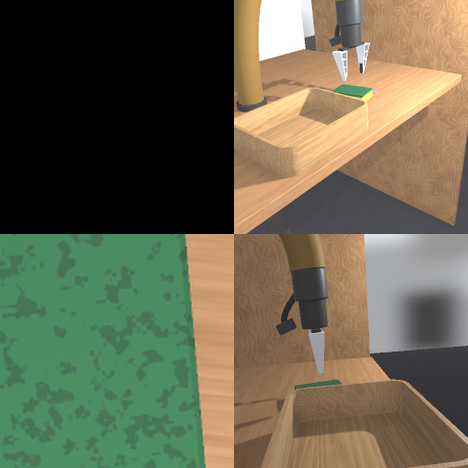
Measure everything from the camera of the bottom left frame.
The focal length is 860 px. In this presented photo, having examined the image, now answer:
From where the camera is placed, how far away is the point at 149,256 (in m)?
0.133

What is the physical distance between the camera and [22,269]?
134 millimetres

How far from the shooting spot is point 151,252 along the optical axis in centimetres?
13.2

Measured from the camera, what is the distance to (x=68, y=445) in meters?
0.145

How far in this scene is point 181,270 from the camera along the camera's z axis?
133 millimetres

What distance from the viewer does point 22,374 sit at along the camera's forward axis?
0.461ft

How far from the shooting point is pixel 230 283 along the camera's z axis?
163 millimetres
